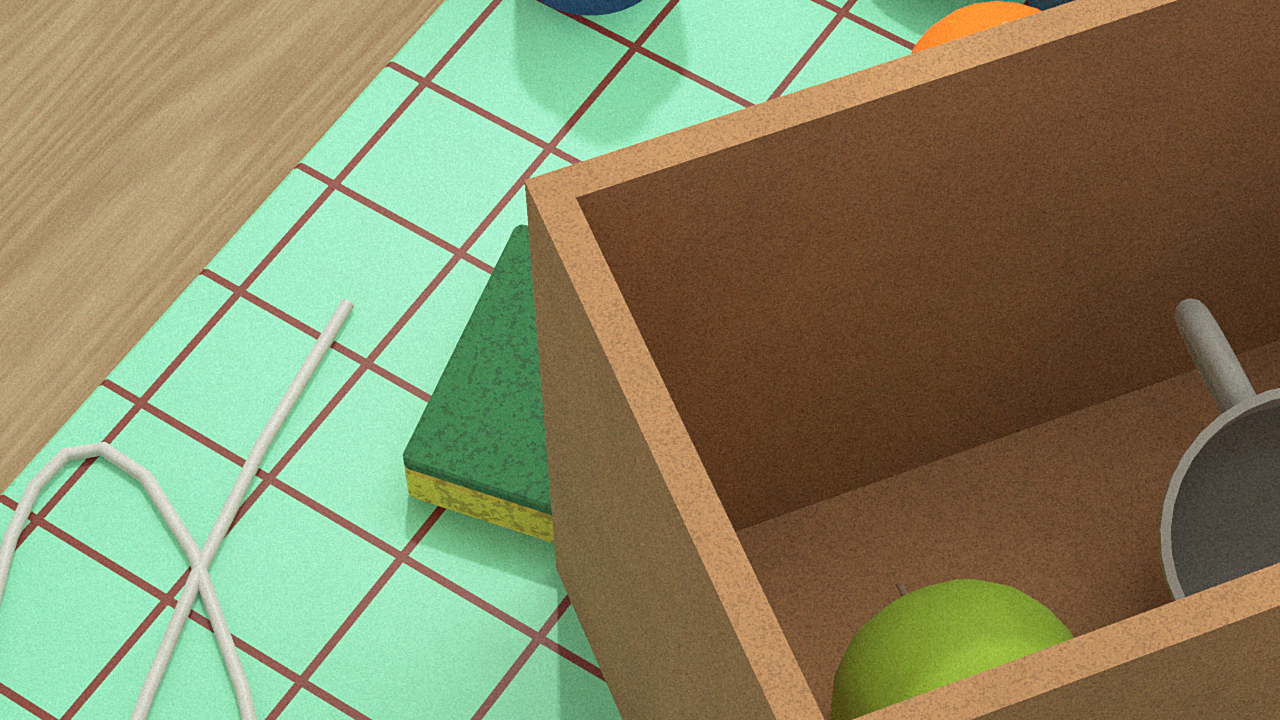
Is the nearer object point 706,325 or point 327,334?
point 706,325

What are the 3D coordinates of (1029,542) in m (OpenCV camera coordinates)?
(0.131, 0.062, 1.080)

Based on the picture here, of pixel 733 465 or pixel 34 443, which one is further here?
pixel 34 443

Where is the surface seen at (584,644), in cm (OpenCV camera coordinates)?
(-1.8, 9.5, 106.6)

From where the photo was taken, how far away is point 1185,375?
1.116 m

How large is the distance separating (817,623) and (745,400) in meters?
0.092

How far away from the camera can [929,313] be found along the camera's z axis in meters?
1.018

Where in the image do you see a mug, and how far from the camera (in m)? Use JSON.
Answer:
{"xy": [1222, 474], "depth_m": 1.027}

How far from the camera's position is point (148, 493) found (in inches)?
43.20

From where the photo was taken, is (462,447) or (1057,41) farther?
(462,447)

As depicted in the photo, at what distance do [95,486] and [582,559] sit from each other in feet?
0.621

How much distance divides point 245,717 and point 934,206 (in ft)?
0.931

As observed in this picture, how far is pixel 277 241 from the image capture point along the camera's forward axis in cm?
115.8

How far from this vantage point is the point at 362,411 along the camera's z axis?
111.8 cm

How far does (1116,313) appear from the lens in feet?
3.490

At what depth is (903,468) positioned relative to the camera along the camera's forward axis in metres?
1.094

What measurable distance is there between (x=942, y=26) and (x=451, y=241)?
19.2 centimetres

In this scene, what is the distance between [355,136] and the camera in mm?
1184
